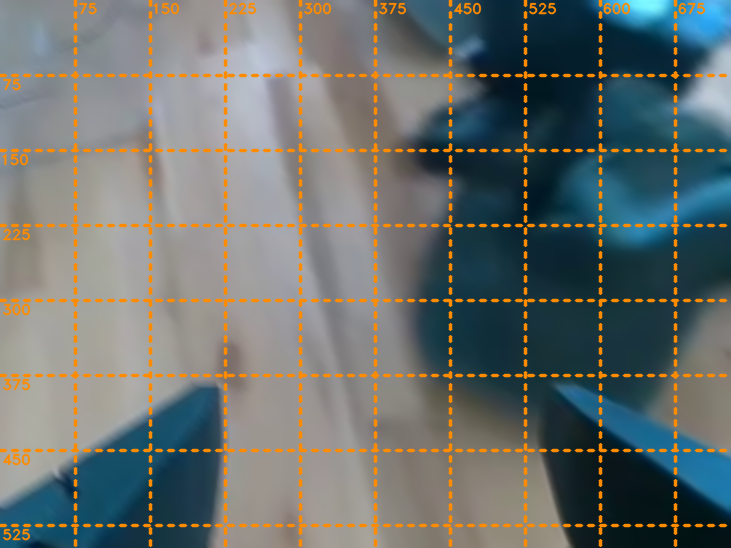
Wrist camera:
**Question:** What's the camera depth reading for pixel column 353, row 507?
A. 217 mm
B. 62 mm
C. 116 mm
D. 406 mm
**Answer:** D

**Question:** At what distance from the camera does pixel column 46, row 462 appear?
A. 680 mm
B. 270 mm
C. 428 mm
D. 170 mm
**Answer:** C

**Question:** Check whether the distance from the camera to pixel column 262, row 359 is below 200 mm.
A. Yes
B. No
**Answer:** B

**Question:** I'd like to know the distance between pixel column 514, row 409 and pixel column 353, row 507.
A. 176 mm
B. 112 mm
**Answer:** B

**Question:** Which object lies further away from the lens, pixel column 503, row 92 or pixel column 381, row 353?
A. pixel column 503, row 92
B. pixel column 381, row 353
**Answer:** B

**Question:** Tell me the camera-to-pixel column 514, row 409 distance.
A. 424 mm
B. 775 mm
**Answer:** A

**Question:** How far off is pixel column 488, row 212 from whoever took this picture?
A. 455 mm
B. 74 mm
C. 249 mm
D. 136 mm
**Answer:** A

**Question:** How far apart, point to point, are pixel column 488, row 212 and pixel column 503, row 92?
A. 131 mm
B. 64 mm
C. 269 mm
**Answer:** A

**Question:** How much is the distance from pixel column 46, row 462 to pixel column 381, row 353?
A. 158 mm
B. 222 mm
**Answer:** B

